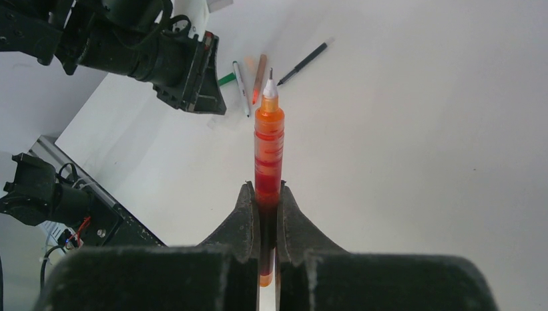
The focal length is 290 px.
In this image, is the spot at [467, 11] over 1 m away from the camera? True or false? False
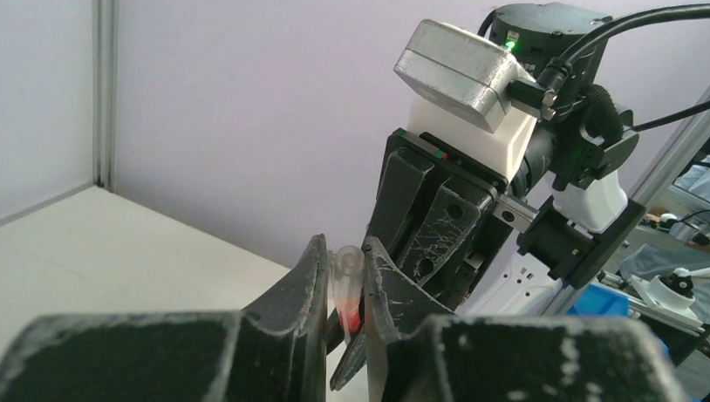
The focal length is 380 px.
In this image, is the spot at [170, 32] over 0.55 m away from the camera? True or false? True
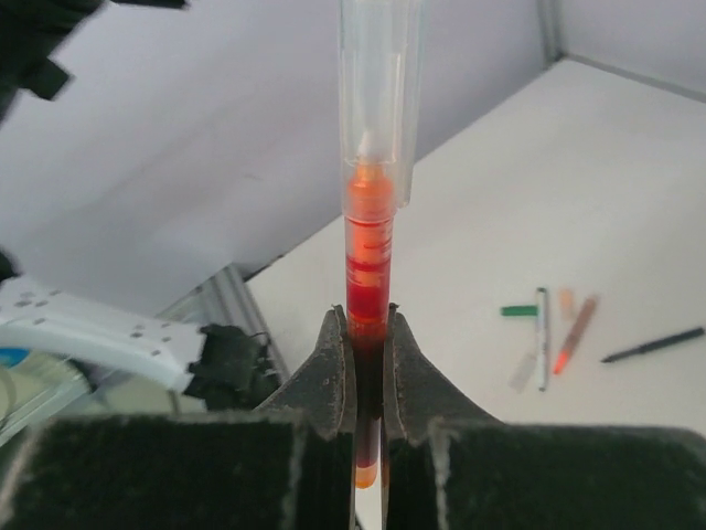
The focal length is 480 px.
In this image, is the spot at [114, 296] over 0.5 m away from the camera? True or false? True
